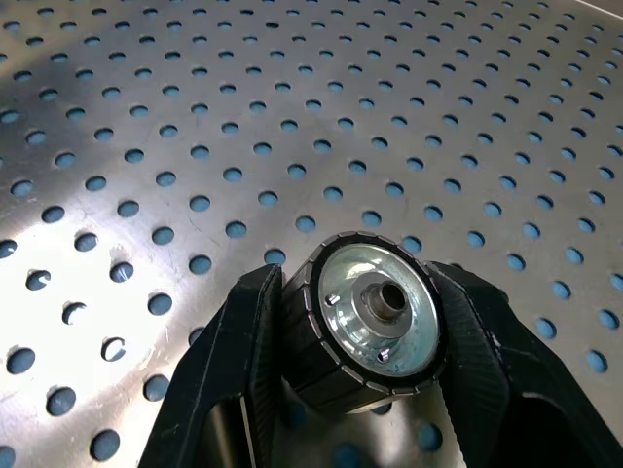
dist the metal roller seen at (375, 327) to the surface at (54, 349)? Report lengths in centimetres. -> 8.5 centimeters
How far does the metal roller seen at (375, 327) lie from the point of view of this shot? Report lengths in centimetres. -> 7.7 centimeters
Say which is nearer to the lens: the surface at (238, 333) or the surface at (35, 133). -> The surface at (238, 333)
